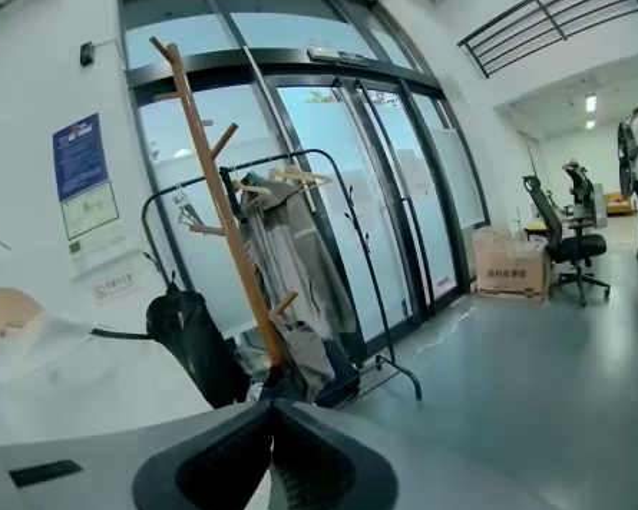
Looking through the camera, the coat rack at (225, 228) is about 17 inches away.
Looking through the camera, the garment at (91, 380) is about 6 inches away.
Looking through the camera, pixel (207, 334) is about 29 inches away.
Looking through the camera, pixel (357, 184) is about 69 inches away.
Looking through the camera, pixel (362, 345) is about 64 inches away.
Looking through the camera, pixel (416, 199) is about 81 inches away.
